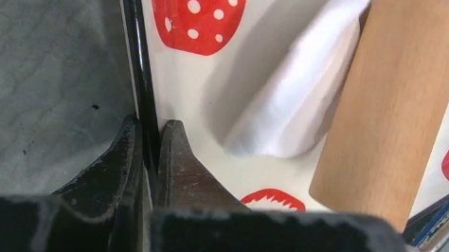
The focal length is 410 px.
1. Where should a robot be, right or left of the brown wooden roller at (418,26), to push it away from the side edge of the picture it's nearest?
right
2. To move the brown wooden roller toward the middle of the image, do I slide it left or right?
left
